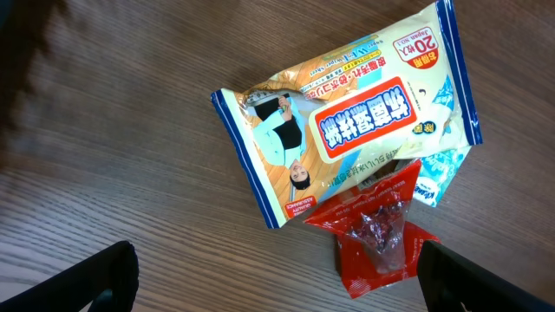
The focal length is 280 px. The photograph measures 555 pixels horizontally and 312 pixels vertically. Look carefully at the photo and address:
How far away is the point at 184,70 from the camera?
0.248m

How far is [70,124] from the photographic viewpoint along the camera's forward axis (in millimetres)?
244

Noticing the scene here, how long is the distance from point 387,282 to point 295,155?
156 millimetres

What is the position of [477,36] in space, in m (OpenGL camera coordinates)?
(0.202, 0.122, -0.282)

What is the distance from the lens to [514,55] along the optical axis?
29.3 centimetres

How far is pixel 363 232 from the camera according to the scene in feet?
0.787

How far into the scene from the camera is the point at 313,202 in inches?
9.99

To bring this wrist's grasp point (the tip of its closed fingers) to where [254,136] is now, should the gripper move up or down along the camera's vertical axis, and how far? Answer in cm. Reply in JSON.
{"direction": "up", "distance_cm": 5.0}

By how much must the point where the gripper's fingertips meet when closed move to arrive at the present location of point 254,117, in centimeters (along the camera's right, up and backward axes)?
(-1.8, 6.5, -13.2)

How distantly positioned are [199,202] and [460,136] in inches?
10.08

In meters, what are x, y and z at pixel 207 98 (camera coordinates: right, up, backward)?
(-0.064, 0.053, -0.256)

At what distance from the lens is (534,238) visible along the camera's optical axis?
0.356 meters

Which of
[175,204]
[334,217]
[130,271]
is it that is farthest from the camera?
[175,204]

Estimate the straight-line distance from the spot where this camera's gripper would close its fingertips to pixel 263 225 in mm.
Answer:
203

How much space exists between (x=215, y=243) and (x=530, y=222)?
1.264 ft

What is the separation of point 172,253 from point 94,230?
0.248ft

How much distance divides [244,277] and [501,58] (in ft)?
1.176

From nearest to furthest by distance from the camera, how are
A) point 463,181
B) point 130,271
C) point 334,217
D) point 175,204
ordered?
point 130,271, point 334,217, point 175,204, point 463,181

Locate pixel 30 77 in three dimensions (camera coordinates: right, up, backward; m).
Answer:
(-0.205, 0.066, -0.231)

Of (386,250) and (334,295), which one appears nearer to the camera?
(386,250)

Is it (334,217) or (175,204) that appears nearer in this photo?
(334,217)

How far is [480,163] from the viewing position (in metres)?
0.317

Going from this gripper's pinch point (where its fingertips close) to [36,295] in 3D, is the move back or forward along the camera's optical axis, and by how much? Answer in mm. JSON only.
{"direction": "back", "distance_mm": 35}

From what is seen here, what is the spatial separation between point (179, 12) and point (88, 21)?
0.240 ft

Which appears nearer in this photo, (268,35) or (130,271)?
(130,271)

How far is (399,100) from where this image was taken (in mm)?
240

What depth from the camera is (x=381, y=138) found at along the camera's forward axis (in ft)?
0.816
